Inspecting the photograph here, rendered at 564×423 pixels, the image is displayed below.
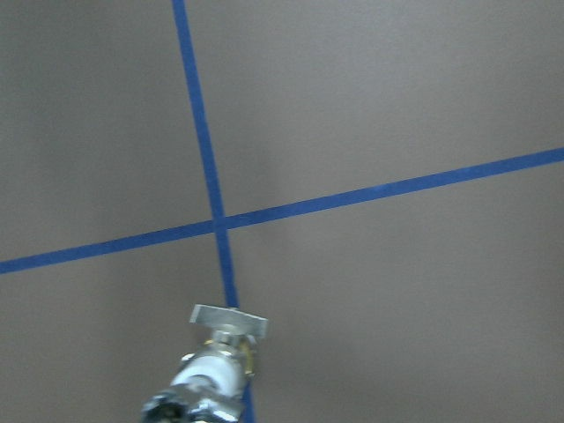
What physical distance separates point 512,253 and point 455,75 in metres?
0.142

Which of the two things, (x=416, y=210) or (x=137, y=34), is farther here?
(x=137, y=34)

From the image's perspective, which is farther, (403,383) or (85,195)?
(85,195)

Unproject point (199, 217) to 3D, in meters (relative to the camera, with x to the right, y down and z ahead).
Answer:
(-0.065, 0.006, 0.321)

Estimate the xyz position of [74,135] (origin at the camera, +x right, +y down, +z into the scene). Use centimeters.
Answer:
(-17.0, -6.1, 33.2)

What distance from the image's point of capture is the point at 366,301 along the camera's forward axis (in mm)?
309

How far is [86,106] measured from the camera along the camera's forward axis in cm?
33.2

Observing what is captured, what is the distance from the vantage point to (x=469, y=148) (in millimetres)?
309

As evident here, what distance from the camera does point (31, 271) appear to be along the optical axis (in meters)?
0.328

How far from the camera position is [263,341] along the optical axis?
31.3 centimetres

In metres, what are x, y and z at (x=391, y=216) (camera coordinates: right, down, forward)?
(0.084, 0.005, 0.310)

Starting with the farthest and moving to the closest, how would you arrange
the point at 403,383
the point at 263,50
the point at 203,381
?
the point at 263,50, the point at 403,383, the point at 203,381

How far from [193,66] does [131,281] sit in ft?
0.588

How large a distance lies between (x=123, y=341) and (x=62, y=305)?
0.059m

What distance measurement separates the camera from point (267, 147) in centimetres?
32.0

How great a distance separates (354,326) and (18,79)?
1.116 ft

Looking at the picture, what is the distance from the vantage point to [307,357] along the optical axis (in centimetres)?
31.0

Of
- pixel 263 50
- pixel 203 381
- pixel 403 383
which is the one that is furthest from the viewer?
pixel 263 50

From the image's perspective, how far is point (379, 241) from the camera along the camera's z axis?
31.0 centimetres

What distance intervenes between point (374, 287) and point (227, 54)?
0.217 metres

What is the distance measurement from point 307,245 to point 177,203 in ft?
0.356

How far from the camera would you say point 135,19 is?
33.3cm
